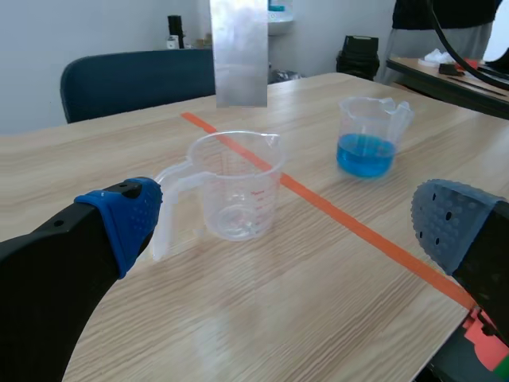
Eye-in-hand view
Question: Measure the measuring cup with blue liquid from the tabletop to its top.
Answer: The measuring cup with blue liquid rises 8.5 centimeters from the tabletop.

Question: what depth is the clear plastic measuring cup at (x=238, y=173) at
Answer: The clear plastic measuring cup at (x=238, y=173) sits 34.5 centimeters from the camera.

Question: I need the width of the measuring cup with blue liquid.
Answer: The measuring cup with blue liquid measures 7.8 centimeters across.

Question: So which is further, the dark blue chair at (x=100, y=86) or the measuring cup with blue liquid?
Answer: Comparing how far the dark blue chair at (x=100, y=86) and the measuring cup with blue liquid are from the camera, the farther is the dark blue chair.

